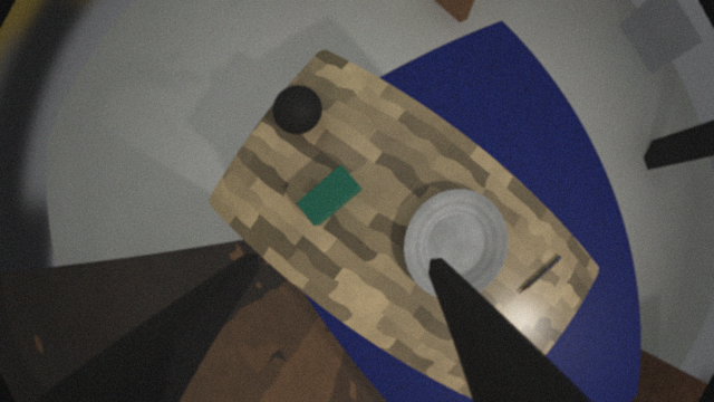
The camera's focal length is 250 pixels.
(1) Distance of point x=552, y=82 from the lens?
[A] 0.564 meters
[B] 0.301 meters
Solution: [B] 0.301 meters
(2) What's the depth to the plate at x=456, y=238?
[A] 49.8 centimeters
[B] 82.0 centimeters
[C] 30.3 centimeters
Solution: [C] 30.3 centimeters
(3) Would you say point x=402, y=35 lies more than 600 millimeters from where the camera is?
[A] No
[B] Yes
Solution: [B] Yes
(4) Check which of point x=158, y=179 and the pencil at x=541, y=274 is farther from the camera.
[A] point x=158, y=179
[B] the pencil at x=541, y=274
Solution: [A] point x=158, y=179
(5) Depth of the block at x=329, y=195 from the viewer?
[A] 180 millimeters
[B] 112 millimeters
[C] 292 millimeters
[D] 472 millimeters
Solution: [C] 292 millimeters
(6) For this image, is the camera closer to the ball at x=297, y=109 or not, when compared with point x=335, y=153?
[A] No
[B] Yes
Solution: [B] Yes
